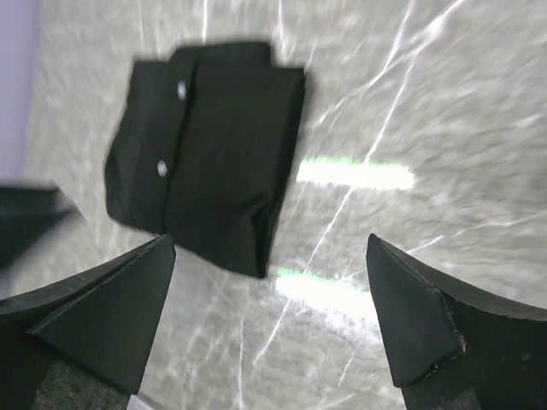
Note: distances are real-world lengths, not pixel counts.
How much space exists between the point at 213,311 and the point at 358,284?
176mm

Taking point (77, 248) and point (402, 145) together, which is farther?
point (77, 248)

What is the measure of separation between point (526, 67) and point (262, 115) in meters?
0.21

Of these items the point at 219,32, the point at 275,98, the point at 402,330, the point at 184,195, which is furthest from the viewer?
the point at 219,32

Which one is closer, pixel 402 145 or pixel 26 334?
pixel 26 334

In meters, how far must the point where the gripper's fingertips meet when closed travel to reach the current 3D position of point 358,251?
0.16

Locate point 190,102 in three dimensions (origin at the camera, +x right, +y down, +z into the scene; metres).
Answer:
(-0.097, -0.109, 0.360)

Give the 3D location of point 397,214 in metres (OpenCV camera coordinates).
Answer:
(0.097, 0.010, 0.277)

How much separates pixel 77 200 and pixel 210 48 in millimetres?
350

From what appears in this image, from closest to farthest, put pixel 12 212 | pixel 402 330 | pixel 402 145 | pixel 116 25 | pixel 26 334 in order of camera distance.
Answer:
pixel 26 334 < pixel 402 330 < pixel 12 212 < pixel 402 145 < pixel 116 25

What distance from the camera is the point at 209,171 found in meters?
0.35

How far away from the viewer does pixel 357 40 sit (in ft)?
0.99

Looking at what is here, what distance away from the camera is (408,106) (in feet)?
0.91

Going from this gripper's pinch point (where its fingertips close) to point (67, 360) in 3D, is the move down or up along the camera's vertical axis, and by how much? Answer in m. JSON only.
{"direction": "down", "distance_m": 0.018}

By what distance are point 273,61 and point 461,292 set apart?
1.051 ft

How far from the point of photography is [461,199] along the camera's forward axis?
0.25 metres

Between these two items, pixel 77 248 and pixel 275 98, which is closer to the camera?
pixel 275 98

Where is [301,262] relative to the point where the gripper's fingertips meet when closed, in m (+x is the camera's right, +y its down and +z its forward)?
(0.026, 0.039, 0.173)

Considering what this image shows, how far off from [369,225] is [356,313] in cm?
7.8

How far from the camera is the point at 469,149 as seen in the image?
252 millimetres

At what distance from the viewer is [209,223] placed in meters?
0.35

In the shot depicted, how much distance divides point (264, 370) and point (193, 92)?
0.979 ft

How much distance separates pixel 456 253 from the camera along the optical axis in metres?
0.25

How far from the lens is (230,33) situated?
0.39 m

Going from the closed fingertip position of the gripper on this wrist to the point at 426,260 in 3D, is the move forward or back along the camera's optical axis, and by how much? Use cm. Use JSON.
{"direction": "forward", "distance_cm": 11.5}

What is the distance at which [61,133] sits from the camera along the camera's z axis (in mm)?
584

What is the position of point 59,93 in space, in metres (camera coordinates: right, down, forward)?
(-0.395, -0.197, 0.595)
